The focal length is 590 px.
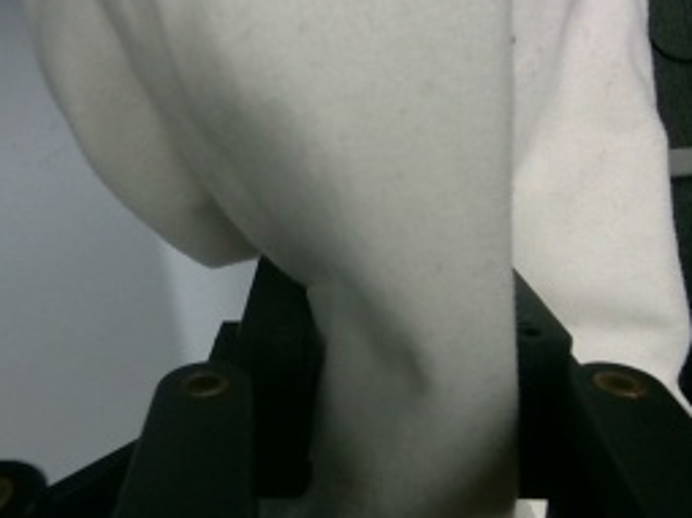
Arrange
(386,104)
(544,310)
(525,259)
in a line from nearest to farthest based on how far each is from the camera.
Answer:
(386,104) < (544,310) < (525,259)

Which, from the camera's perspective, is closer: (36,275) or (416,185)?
(416,185)

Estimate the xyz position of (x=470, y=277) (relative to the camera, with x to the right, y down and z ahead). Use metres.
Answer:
(0.014, 0.002, 0.068)

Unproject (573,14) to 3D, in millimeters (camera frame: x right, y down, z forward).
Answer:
(48, -51, 124)

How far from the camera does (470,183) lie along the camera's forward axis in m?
0.066

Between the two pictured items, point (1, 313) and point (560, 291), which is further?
point (1, 313)

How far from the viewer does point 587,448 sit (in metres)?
0.065

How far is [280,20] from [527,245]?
2.95 inches

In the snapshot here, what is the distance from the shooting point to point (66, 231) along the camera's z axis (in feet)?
0.800

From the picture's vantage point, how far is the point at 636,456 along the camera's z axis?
0.060m

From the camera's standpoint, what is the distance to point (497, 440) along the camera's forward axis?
0.240 ft

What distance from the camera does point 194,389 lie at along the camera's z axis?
72mm

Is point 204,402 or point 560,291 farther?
point 560,291

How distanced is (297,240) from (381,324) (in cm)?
1.6

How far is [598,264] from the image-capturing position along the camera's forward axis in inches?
4.84

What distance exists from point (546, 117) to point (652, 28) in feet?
5.079

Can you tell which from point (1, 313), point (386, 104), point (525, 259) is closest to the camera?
point (386, 104)

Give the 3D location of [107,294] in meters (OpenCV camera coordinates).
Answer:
(-0.102, 0.015, 0.249)

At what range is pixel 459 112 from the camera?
0.064 m

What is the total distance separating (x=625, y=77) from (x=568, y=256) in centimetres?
4.4

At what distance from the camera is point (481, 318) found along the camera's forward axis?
6.9 cm

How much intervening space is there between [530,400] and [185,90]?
0.193ft

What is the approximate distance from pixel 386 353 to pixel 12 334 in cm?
21.2
